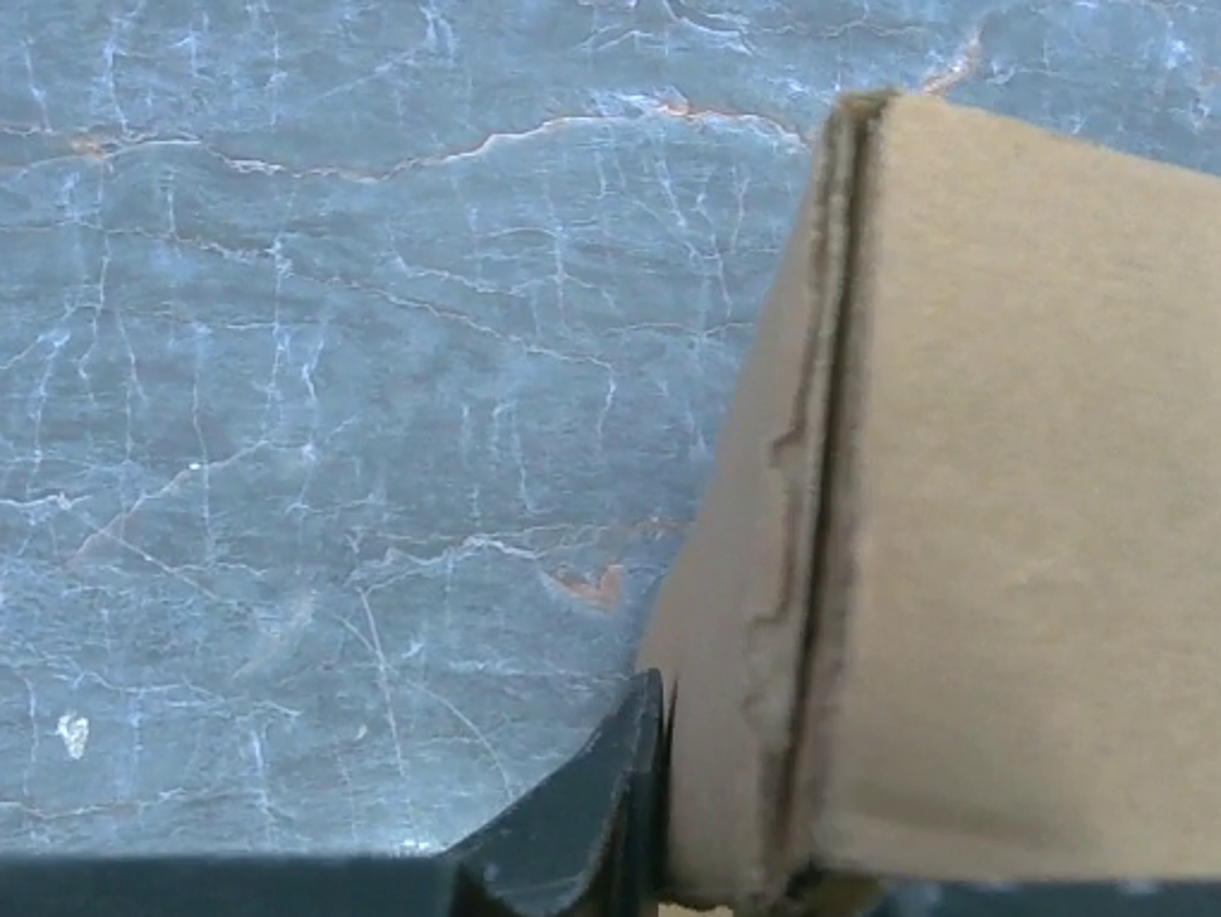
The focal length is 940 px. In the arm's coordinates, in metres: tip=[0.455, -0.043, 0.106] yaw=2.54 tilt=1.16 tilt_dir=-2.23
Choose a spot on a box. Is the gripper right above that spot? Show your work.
Box: pixel (1066, 580)
Spot straight below the gripper: (696, 699)
Error right in the image ~ 0.021 m
Error up in the image ~ -0.002 m
Image right, in the arm's axes = (cos(yaw), sin(yaw)) = (cos(2.54), sin(2.54)) = (-0.824, 0.566)
Image up, in the arm's axes = (-sin(yaw), cos(yaw)) = (-0.566, -0.824)
Move = error right * image right + error up * image up = 0.021 * (-0.824, 0.566) + (-0.002) * (-0.566, -0.824) = (-0.016, 0.014) m
Target = tip + move = (0.455, -0.043) + (-0.016, 0.014) = (0.439, -0.029) m
Distance to move = sqrt((-0.016)**2 + 0.014**2) = 0.021 m
Lined up (within 0.02 m)? 0.021 >= 0.02, so no
